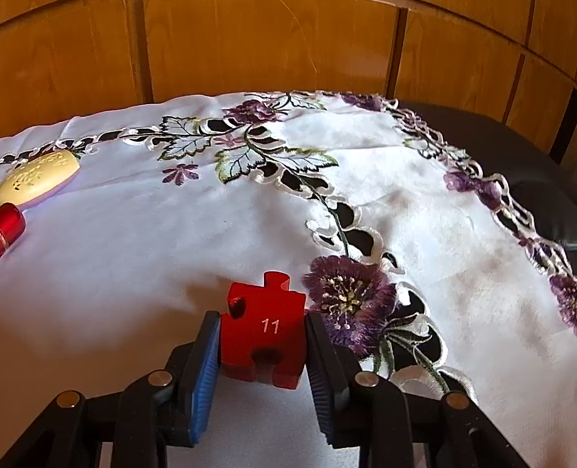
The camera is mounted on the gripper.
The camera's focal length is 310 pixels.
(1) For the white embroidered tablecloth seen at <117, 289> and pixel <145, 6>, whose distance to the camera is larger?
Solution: Comparing the white embroidered tablecloth seen at <117, 289> with pixel <145, 6>, the object at greater depth is pixel <145, 6>.
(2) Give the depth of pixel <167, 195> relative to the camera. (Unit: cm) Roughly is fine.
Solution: The depth of pixel <167, 195> is 20 cm.
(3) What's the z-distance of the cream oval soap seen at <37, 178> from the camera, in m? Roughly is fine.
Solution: The estimated depth of the cream oval soap seen at <37, 178> from the camera is 0.17 m.
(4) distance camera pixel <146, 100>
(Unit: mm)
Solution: Pixel <146, 100> appears at a camera distance of 373 mm.
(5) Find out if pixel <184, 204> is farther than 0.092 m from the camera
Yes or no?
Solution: Yes
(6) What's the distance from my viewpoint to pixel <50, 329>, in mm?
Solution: From the lens, pixel <50, 329> is about 112 mm away.
